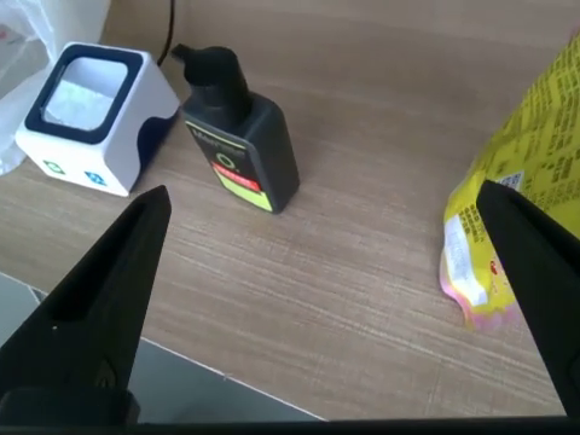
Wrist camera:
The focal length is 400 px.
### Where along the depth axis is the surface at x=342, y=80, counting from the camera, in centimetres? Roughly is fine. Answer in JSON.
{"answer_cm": 37}

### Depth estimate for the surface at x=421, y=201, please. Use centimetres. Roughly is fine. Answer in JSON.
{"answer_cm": 31}

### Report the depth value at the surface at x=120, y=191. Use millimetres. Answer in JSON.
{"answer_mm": 336}

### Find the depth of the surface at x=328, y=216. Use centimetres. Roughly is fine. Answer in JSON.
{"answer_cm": 31}

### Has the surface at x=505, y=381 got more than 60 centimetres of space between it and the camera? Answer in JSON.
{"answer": false}

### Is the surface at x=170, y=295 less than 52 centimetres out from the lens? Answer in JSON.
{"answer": true}

